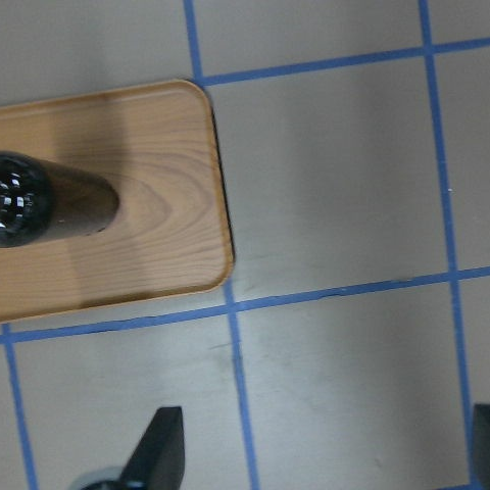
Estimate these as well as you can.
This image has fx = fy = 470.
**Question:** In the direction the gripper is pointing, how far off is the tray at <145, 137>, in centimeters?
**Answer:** 35.1 centimeters ahead.

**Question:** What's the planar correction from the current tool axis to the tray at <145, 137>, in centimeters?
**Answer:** It's 16.2 centimeters left and 13.6 centimeters up in the gripper's frame.

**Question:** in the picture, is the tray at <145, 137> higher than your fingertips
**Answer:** Yes.

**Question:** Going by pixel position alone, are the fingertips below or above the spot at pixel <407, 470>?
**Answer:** The fingertips appear above the spot at pixel <407, 470> in the frame.

